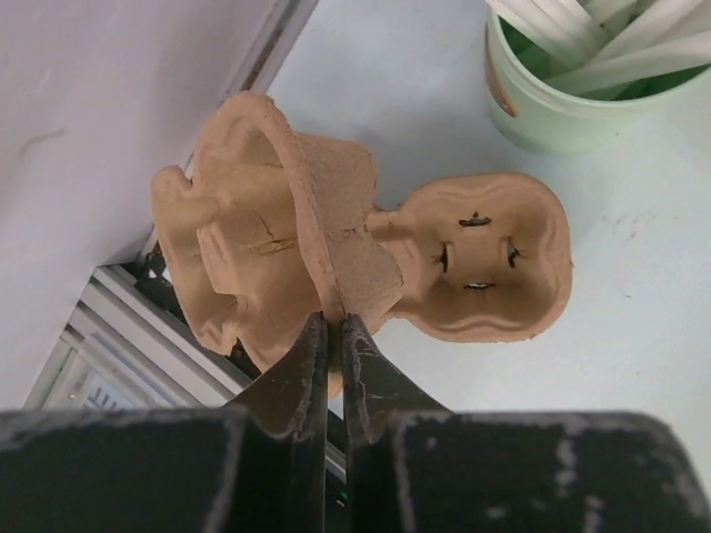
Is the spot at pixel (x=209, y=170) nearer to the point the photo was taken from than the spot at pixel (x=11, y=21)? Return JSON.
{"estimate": true}
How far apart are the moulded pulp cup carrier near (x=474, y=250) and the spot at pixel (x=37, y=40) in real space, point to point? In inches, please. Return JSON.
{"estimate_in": 11.8}
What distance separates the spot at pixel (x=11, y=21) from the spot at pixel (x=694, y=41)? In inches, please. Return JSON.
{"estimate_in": 12.9}
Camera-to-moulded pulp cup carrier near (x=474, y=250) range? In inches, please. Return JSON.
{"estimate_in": 13.3}
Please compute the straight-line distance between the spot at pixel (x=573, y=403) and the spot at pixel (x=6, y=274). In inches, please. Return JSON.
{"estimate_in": 17.5}
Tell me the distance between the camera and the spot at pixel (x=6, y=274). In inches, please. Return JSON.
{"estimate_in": 14.1}
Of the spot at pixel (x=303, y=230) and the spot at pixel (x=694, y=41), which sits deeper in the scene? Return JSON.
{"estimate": "spot at pixel (x=694, y=41)"}
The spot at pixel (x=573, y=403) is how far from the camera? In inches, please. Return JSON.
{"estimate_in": 14.2}
